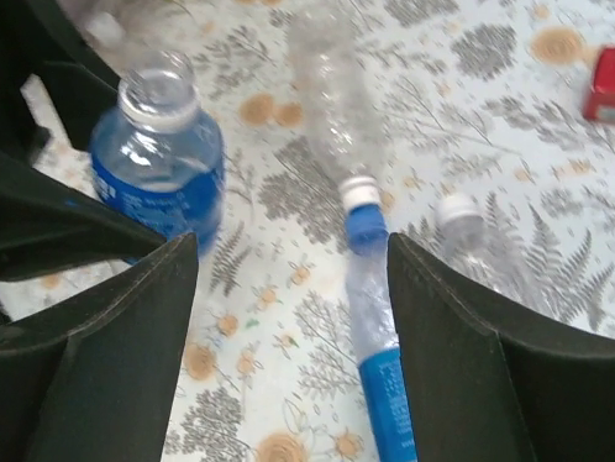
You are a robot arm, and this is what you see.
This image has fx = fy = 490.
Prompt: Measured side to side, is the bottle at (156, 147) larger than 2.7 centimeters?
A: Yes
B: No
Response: A: Yes

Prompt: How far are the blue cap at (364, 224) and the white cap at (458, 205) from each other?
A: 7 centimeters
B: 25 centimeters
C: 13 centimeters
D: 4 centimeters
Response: A: 7 centimeters

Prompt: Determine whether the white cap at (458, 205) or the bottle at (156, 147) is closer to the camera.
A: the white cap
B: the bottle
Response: B: the bottle

